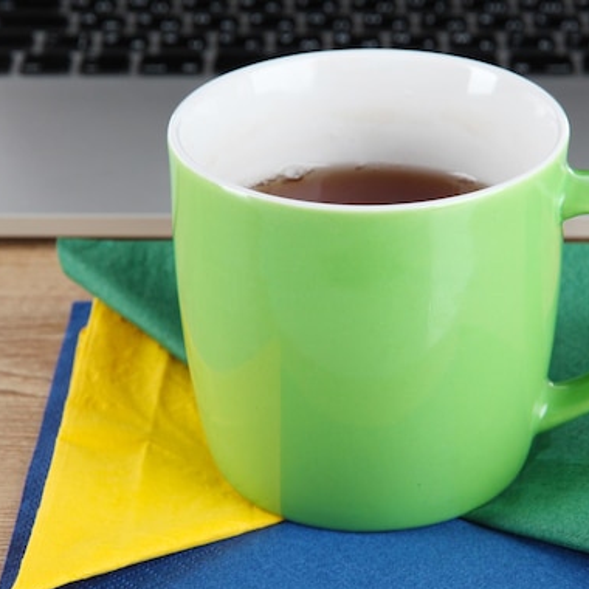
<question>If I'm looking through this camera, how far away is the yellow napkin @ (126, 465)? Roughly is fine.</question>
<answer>Roughly 45 centimetres.</answer>
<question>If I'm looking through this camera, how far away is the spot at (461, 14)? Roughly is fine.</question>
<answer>Roughly 65 centimetres.</answer>
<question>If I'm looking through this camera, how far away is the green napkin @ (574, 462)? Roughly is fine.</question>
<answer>Roughly 45 centimetres.</answer>
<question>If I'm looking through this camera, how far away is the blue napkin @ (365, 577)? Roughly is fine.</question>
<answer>Roughly 42 centimetres.</answer>
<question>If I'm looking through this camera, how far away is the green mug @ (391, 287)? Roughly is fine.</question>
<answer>Roughly 40 centimetres.</answer>
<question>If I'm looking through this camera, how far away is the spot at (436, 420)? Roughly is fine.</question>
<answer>Roughly 42 centimetres.</answer>
